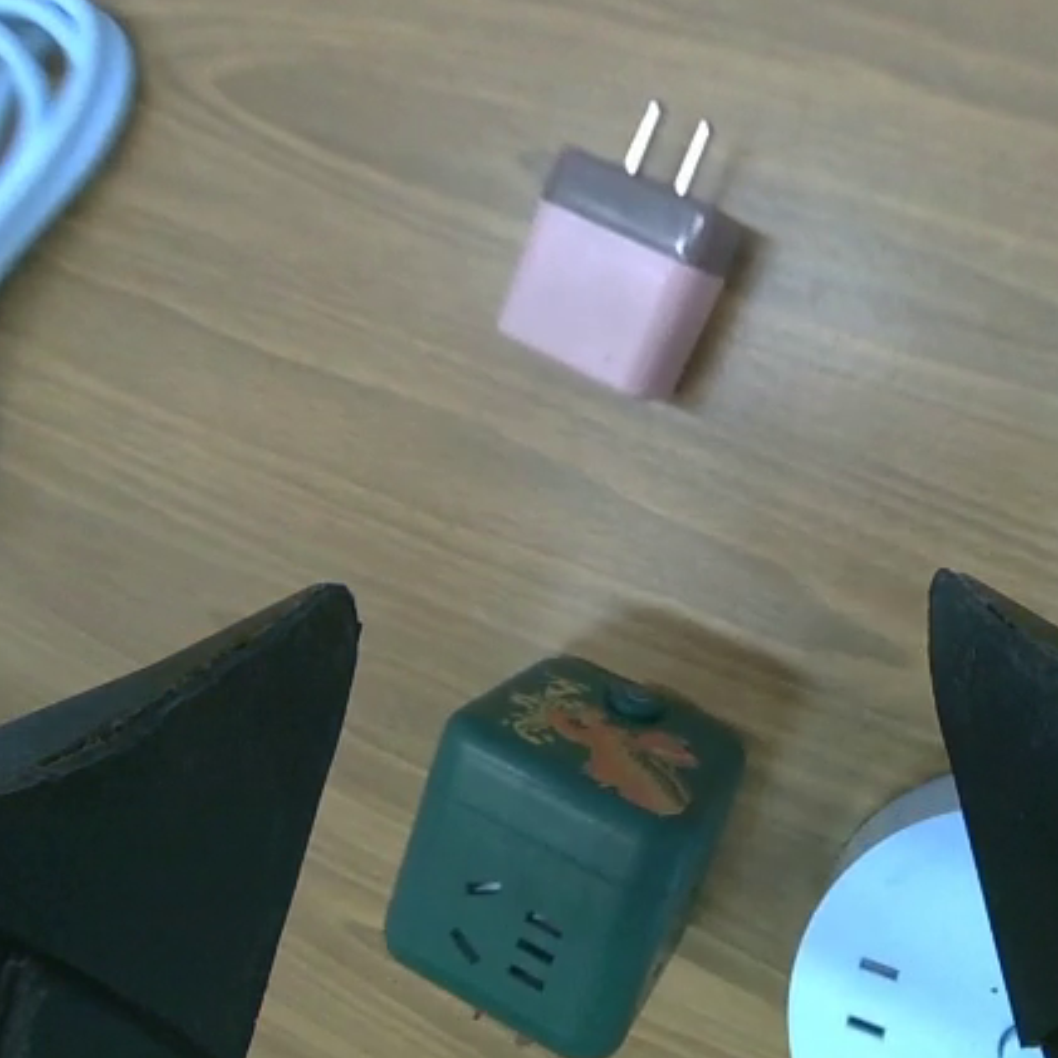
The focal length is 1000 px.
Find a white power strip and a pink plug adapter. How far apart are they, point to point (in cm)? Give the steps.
White power strip: pixel (895, 976), depth ≈ 20.5 cm
Pink plug adapter: pixel (627, 265), depth ≈ 21.3 cm
Difference in the image plane ≈ 15.9 cm
Depth difference = 21.3 - 20.5 = 0.8 cm
Distance = √(difference in the image plane² + depth difference²) = √(15.9² + 0.8²) = 15.9 cm
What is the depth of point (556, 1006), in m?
0.187
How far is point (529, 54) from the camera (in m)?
0.245
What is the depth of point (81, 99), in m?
0.266
